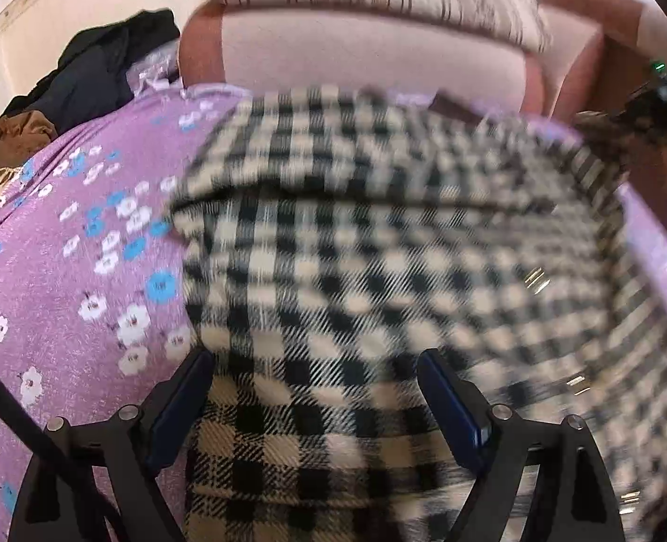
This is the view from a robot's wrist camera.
- pixel (x=217, y=299) camera depth: 14.6 cm
- pixel (x=463, y=186) camera depth: 22.9 cm
- pixel (x=470, y=249) camera depth: 18.5 cm
- pixel (x=383, y=318) camera depth: 14.8 cm
